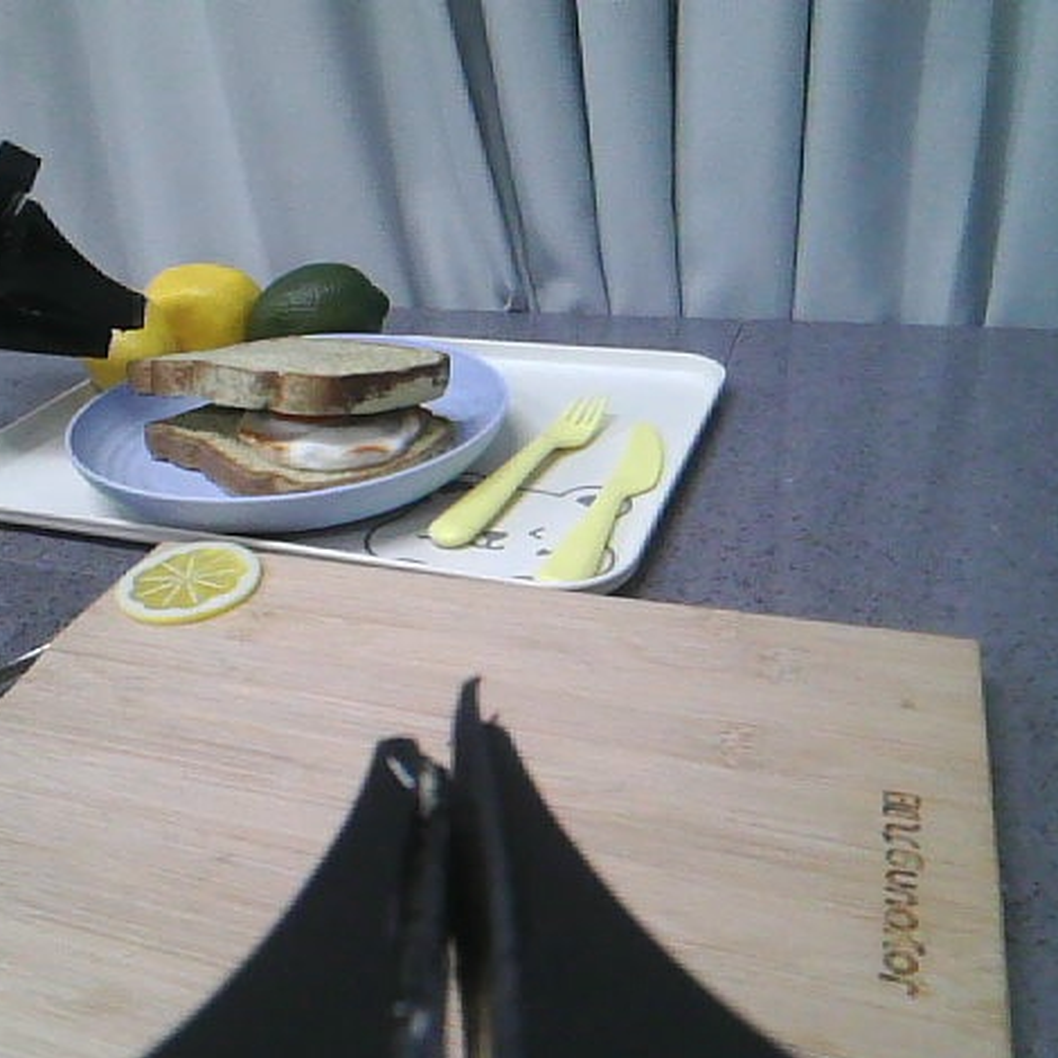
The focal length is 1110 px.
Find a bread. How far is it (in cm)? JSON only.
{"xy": [305, 377], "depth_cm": 49.4}
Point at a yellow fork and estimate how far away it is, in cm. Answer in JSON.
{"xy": [464, 518], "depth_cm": 49.9}
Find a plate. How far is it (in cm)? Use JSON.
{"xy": [109, 455], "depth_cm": 56.2}
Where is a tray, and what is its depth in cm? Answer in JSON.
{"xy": [14, 478], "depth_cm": 59.3}
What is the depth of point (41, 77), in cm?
83.5
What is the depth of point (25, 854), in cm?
32.7
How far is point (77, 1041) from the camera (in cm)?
27.1
